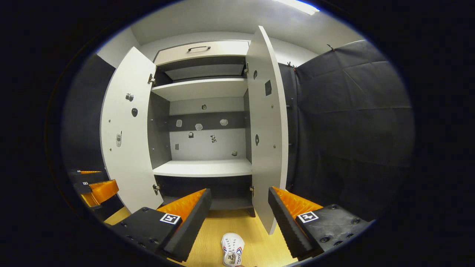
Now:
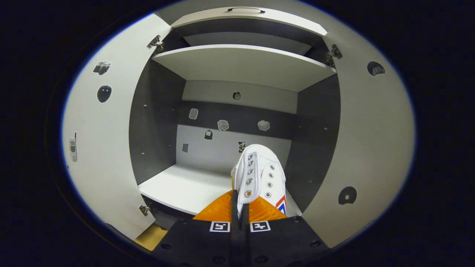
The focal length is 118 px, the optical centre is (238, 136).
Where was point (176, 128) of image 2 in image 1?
[169, 134]
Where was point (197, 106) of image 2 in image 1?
[180, 118]
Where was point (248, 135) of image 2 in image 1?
[216, 130]
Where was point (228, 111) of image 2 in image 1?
[200, 118]
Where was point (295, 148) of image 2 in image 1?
[246, 132]
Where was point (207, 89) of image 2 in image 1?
[185, 106]
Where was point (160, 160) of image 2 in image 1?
[162, 156]
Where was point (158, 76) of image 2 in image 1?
[154, 101]
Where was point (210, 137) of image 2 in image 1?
[192, 136]
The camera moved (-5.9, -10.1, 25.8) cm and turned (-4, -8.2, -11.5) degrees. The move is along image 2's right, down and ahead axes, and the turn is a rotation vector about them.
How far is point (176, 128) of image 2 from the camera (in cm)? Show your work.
Match in image 1: (169, 134)
Lens distortion: too large to triangulate
Estimated depth ≈ 45.5 cm
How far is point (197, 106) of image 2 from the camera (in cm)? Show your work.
Match in image 1: (180, 118)
Lens distortion: too large to triangulate
Estimated depth ≈ 44.1 cm
